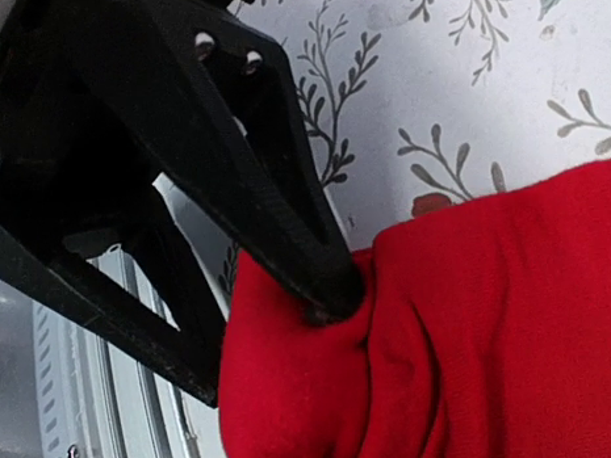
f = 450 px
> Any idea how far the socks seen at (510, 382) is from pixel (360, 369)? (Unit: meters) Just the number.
0.032
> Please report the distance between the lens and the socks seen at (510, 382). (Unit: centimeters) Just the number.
7.7
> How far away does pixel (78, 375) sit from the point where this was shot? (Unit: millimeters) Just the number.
187
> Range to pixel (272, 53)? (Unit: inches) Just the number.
4.4
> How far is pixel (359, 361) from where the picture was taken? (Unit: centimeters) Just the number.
9.2
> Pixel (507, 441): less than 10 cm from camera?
yes
